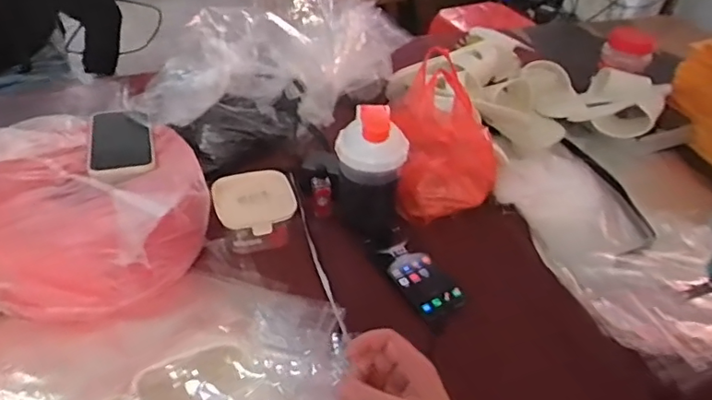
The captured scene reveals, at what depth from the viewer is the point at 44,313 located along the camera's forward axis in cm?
65.7

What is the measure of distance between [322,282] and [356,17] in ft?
1.931

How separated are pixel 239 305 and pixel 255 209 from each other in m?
0.156

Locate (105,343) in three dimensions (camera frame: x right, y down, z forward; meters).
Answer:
(-0.293, 0.168, 0.646)

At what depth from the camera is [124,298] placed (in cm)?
66.1

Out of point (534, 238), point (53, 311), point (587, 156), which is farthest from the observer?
point (587, 156)

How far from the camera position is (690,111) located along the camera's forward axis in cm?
120.3

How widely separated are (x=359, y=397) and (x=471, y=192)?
509 mm

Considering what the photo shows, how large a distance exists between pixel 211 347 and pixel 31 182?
345 millimetres

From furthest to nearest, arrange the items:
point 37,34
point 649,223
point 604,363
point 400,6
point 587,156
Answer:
point 400,6 > point 37,34 > point 587,156 > point 649,223 > point 604,363

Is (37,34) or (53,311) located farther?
(37,34)

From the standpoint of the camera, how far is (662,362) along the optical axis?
71.0 centimetres

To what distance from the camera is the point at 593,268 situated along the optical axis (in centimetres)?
83.7

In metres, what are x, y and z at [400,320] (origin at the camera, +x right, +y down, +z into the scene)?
(0.060, 0.161, 0.739)

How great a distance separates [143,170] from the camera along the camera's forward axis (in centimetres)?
73.3

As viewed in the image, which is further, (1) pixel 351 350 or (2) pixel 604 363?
(2) pixel 604 363

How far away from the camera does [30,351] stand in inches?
25.01

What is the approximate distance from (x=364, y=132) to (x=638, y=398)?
49.9 centimetres

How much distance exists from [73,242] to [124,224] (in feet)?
0.201

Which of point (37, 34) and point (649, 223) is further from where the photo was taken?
point (37, 34)

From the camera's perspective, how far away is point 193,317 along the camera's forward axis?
0.674 meters

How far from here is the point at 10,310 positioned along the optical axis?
2.147ft

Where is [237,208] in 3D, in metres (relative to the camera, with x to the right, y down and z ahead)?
(-0.174, 0.013, 0.809)
